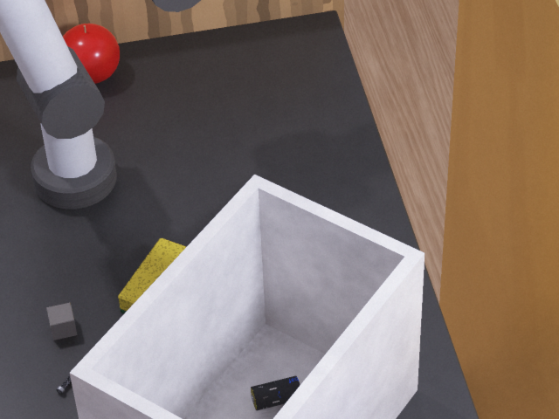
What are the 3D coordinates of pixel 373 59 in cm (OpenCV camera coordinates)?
(19.3, -30.8, 339.7)

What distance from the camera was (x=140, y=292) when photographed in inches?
71.95

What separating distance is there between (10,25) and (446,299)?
3.650 feet

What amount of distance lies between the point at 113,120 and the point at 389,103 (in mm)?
1323

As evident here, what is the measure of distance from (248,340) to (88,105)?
0.322 metres

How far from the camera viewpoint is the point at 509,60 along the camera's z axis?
6.713ft

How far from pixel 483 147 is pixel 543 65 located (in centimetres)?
35.6

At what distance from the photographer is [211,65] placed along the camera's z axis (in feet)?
6.967

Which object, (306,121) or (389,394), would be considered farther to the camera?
(306,121)

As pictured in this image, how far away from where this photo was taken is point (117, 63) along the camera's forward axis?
6.846ft

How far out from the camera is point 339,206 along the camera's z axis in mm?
1948

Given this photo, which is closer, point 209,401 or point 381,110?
point 209,401

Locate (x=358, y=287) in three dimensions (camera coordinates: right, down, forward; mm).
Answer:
(80, 79, 1677)

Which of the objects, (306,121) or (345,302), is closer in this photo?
(345,302)

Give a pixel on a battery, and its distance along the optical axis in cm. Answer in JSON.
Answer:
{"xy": [273, 393], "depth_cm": 173.1}

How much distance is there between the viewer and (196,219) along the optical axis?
76.38 inches

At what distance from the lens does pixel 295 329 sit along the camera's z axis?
1.797 meters

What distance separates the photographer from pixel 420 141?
3.229 metres
